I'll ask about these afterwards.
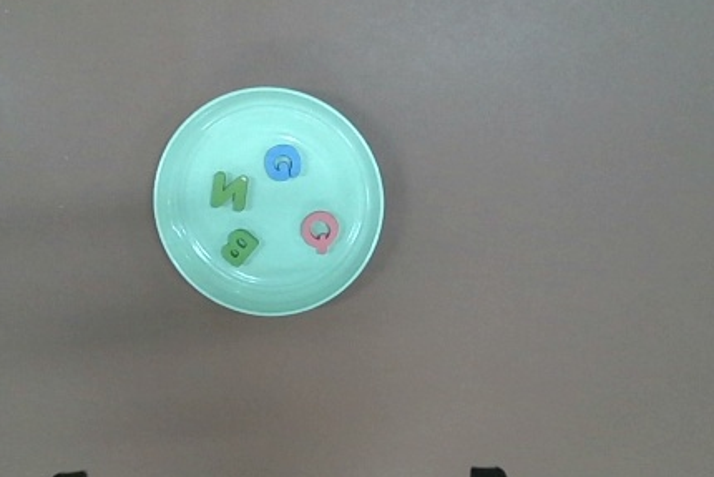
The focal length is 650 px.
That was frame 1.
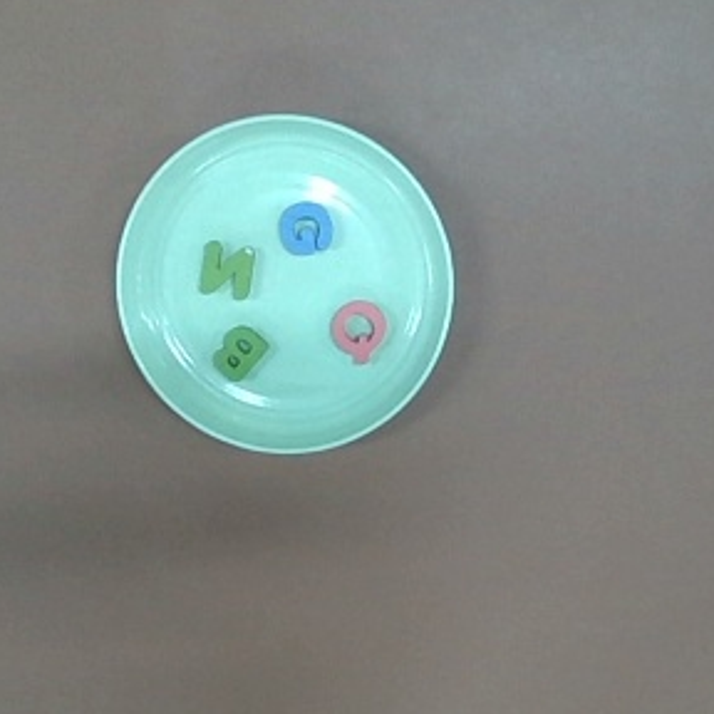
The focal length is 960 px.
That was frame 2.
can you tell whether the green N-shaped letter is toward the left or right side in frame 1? left
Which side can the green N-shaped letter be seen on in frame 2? left
